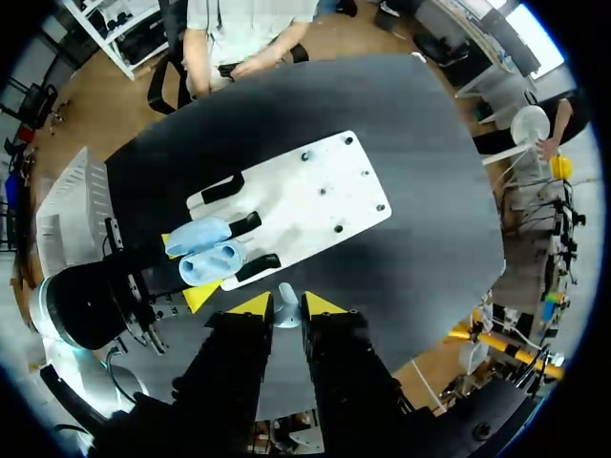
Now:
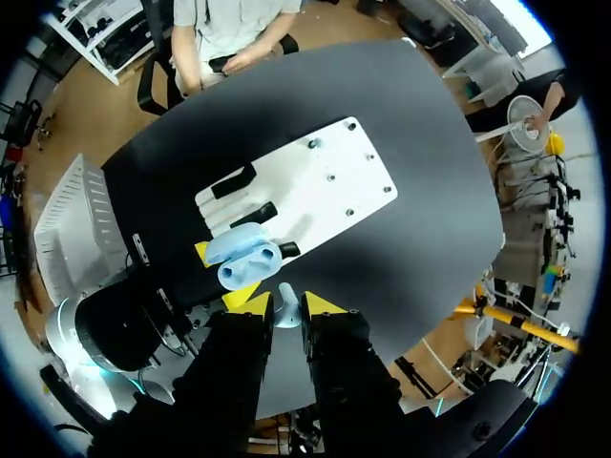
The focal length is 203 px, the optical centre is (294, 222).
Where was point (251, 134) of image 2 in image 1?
[246, 142]
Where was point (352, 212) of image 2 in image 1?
[341, 229]
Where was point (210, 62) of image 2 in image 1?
[219, 67]
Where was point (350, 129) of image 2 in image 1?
[347, 143]
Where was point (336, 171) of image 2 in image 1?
[327, 185]
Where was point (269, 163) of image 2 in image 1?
[259, 173]
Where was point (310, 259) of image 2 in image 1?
[294, 272]
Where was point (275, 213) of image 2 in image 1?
[259, 223]
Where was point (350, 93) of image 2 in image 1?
[351, 106]
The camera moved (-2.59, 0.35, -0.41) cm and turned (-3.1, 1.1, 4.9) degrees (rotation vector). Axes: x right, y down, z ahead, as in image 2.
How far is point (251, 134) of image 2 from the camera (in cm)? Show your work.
Match in image 1: (246, 142)
Lens distortion: too large to triangulate
Depth by eye ~ 29.9 cm
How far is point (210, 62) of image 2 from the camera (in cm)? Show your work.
Match in image 1: (219, 67)
Lens distortion: too large to triangulate
Depth by eye ~ 47.5 cm
